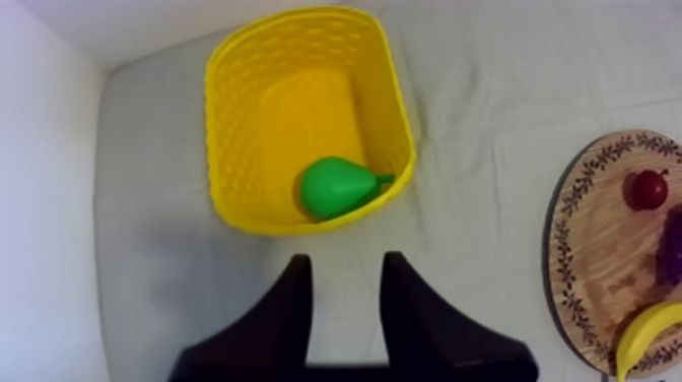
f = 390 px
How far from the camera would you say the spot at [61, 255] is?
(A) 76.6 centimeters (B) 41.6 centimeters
B
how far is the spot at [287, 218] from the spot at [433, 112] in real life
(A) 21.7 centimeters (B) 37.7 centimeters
A
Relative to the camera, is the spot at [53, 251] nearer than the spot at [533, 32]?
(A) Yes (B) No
A
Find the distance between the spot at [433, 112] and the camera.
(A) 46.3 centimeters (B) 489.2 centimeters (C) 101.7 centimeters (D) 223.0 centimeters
A
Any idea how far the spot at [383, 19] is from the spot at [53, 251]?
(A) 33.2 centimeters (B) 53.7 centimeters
B
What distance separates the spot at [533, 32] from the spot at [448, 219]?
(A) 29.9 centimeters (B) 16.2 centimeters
A
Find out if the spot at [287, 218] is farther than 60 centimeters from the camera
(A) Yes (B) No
B
